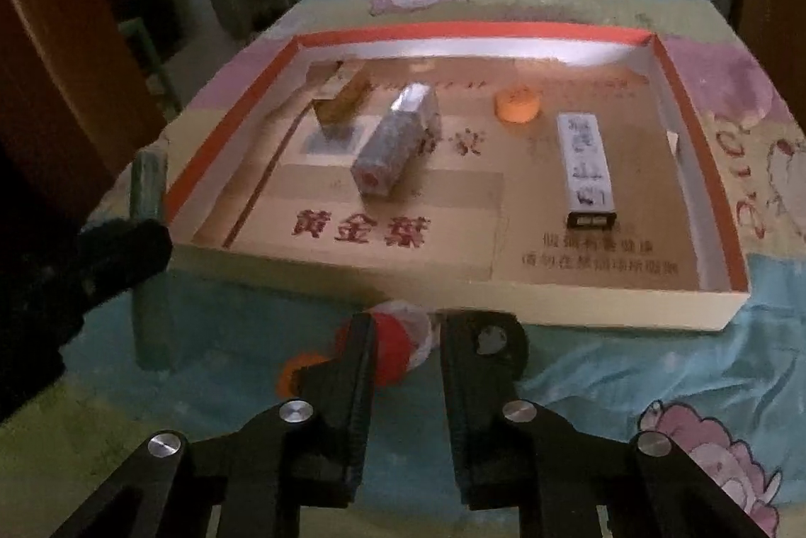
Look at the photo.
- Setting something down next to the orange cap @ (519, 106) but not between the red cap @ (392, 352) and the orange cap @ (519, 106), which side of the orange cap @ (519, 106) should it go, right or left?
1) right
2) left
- 1) right
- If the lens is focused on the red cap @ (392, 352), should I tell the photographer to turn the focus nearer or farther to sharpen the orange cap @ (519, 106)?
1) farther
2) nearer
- 1) farther
